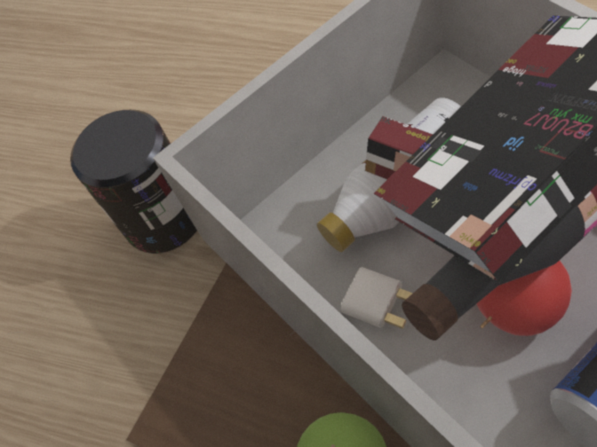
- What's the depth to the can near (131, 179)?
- Approx. 526 millimeters
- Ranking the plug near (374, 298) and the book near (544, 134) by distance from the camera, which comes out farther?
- The plug
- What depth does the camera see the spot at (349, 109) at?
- Approx. 627 millimeters
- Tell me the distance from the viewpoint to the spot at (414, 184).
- Approx. 457 millimeters
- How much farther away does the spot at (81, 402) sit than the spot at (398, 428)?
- Approx. 79 millimeters
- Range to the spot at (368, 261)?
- Approx. 570 millimeters
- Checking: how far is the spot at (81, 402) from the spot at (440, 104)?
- Approx. 368 millimeters
